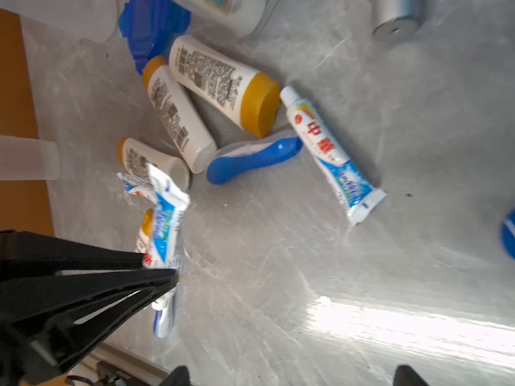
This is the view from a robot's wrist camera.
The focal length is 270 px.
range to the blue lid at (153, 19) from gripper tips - 0.337 m
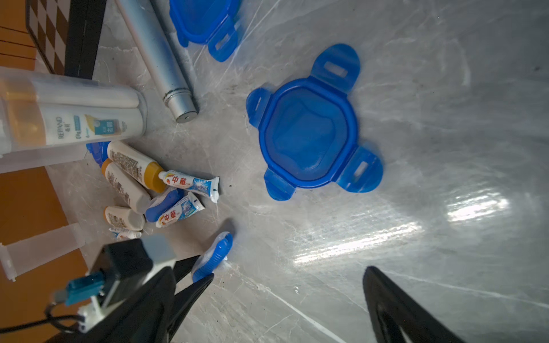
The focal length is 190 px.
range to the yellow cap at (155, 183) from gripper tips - 0.241 m
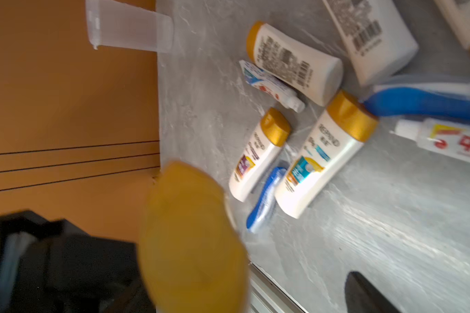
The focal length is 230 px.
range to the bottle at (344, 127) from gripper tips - 0.133 m
